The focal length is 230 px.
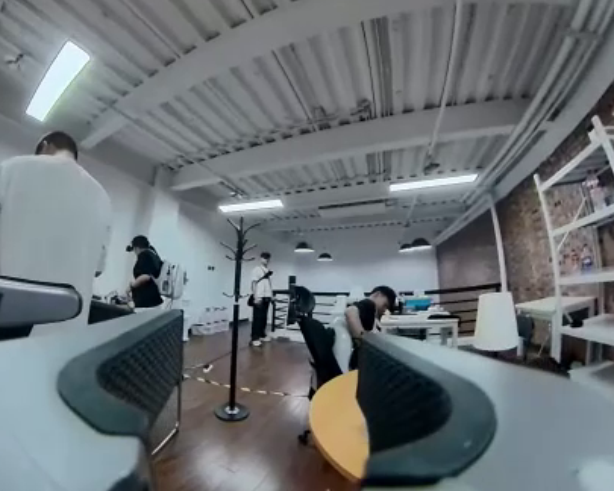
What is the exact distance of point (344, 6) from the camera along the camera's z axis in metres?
0.918

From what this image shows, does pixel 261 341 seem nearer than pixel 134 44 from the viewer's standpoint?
No

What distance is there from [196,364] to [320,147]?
3070mm

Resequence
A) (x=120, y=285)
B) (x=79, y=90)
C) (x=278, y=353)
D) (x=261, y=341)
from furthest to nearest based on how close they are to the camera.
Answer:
1. (x=261, y=341)
2. (x=278, y=353)
3. (x=120, y=285)
4. (x=79, y=90)

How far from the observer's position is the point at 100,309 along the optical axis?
0.940m

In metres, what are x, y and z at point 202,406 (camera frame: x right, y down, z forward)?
(-0.832, 1.438, 1.688)

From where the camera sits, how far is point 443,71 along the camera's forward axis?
162.0 centimetres

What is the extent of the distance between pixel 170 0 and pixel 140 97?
0.942 m

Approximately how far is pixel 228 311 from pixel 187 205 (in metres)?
2.574

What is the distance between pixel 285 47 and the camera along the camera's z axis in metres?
1.373

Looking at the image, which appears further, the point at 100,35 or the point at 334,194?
the point at 334,194

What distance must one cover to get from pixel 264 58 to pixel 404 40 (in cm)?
114.8

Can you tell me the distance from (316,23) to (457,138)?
6.360 ft

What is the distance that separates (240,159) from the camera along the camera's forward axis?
282.8 centimetres

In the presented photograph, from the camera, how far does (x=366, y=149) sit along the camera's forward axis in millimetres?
2377

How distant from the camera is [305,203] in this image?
177.59 inches

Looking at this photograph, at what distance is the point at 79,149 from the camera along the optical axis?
1858 mm

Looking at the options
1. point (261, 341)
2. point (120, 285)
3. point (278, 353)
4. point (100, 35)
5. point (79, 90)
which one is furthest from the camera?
point (261, 341)

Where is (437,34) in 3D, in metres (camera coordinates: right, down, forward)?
(1.112, -1.561, 1.237)

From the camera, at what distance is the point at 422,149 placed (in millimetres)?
2944

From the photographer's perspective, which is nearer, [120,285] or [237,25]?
[237,25]

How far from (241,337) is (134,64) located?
177.76 inches

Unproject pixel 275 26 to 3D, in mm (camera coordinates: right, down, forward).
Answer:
(-149, -1391, 1048)
